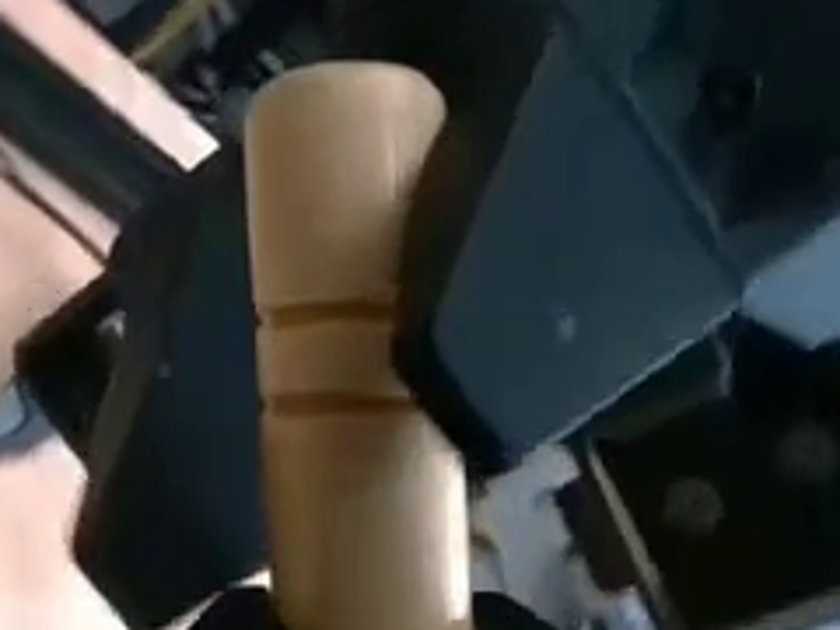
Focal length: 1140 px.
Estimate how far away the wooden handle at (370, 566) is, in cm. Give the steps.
Actual span ≈ 1.6 cm
Edges: (271, 572), (467, 561)
Span in the image = √((467 − 271)² + (572 − 561)²) = 196 px
Distance = focal length × actual span ÷ span in the image = 1140 × 1.6 ÷ 196 = 9.3 cm
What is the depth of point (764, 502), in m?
0.174
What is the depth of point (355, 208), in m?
0.090
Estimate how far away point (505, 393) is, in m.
0.085
